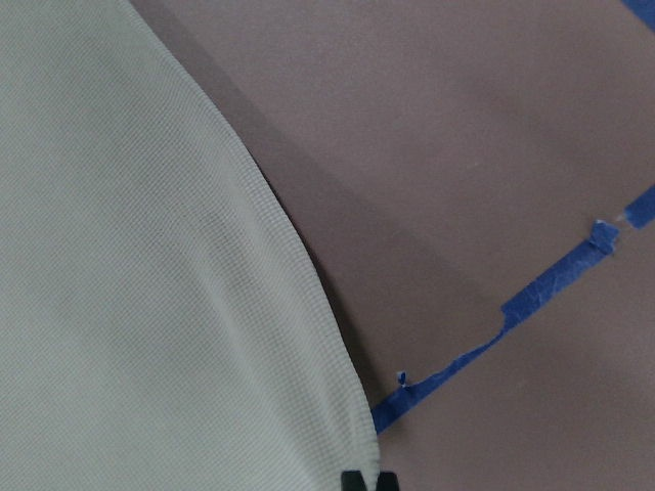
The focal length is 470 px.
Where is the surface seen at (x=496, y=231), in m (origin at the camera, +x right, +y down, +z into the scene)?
(0.069, -0.005, 0.195)

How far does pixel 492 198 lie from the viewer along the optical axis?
0.642ft

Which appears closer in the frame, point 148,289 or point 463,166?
point 463,166

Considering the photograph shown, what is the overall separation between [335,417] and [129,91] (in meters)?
0.179

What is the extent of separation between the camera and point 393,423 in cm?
20.4

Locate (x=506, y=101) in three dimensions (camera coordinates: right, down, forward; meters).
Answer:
(0.073, -0.059, 0.195)

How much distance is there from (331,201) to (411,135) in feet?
0.147

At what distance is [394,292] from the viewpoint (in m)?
0.204

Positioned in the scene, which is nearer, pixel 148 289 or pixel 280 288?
pixel 280 288

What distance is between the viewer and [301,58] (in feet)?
0.700

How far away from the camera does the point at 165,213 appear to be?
0.227 metres

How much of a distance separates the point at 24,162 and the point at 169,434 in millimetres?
156

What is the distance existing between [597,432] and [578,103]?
131 millimetres

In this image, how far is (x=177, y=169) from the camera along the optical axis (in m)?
0.225

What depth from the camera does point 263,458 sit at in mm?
202

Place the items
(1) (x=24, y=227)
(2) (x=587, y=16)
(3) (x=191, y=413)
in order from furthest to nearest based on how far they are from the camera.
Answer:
(1) (x=24, y=227) → (3) (x=191, y=413) → (2) (x=587, y=16)

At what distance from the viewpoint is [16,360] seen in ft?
0.790

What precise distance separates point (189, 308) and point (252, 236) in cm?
4.7

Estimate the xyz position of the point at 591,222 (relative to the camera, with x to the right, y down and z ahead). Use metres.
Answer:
(0.104, -0.009, 0.187)

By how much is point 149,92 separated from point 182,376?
136 millimetres

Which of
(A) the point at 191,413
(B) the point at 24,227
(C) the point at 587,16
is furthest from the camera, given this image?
(B) the point at 24,227

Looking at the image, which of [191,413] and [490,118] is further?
[191,413]

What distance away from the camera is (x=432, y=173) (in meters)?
0.201
